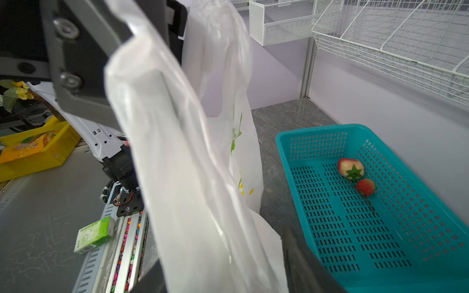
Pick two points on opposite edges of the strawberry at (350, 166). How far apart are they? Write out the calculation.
Physical span ≈ 5.1 cm
Opposite edges: (349, 178), (352, 159)
Span in pixels = sqrt((352 - 349)^2 + (178 - 159)^2) = 19 px
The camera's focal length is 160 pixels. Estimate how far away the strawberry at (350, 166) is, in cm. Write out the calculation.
Depth = focal length * physical span / span in pixels = 160 * 5.1 / 19 = 42.9 cm
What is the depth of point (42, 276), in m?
0.380
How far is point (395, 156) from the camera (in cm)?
38.3
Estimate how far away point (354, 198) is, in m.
0.429
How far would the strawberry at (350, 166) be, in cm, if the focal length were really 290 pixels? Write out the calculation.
Depth = focal length * physical span / span in pixels = 290 * 5.1 / 19 = 77.8 cm
